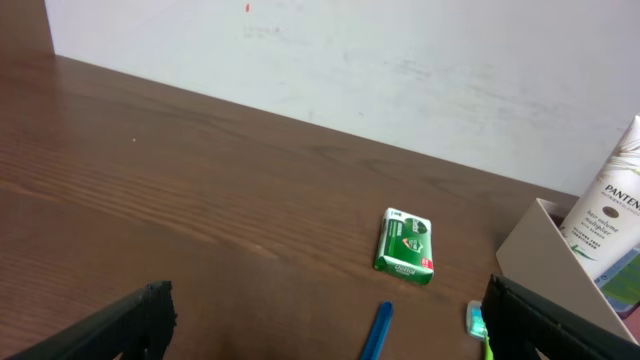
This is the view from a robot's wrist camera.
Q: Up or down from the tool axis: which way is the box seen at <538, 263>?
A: down
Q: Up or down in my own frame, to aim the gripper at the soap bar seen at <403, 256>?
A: down
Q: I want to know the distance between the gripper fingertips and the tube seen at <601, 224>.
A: 32.4 cm
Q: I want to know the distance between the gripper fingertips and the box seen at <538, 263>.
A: 32.1 cm
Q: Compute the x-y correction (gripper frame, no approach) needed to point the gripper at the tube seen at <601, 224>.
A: right by 25.6 cm; down by 9.3 cm
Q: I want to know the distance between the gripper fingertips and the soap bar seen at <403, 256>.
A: 25.4 cm
